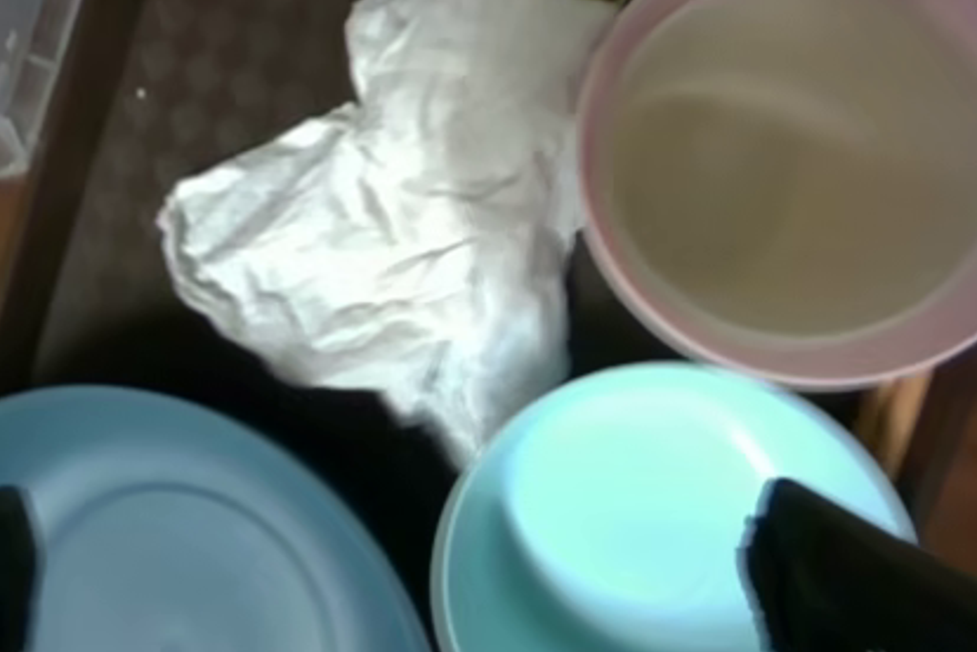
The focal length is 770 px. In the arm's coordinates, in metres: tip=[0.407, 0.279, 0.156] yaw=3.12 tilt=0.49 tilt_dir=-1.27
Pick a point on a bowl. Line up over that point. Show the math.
Bowl: pixel (836, 112)
Where the gripper would land: (462, 400)
Offset right in the picture ~ 0.106 m
Offset up in the picture ~ 0.084 m
Picture right, in the arm's axes = (cos(yaw), sin(yaw)) = (cos(3.12), sin(3.12)) = (-1.000, 0.022)
Picture up, in the arm's axes = (-sin(yaw), cos(yaw)) = (-0.022, -1.000)
Move = offset right * picture right + offset up * picture up = 0.106 * (-1.000, 0.022) + 0.084 * (-0.022, -1.000) = (-0.108, -0.082) m
Target = tip + move = (0.407, 0.279) + (-0.108, -0.082) = (0.299, 0.197) m
Length of the move = sqrt((-0.108)**2 + (-0.082)**2) = 0.136 m
Lined up before moving (within 0.02 m)? 0.136 >= 0.02, so no
